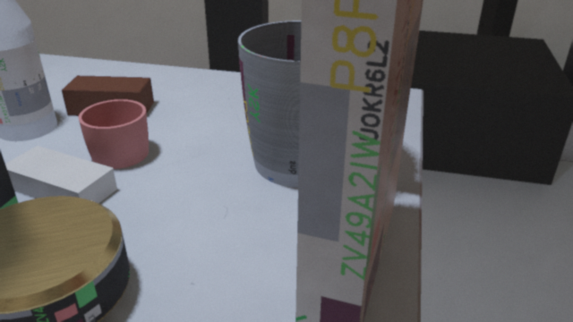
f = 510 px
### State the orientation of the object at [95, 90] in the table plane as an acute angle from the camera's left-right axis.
about 4°

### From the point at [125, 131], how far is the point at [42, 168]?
about 6.0 cm

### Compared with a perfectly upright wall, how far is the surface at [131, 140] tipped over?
about 3°

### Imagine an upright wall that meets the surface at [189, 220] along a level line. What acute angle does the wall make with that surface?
about 90°

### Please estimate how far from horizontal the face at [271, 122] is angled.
about 85°

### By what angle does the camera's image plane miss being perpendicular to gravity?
about 58°

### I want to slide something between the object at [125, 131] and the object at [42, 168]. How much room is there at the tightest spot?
about 1.5 cm

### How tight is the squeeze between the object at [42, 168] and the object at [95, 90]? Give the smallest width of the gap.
about 8.1 cm

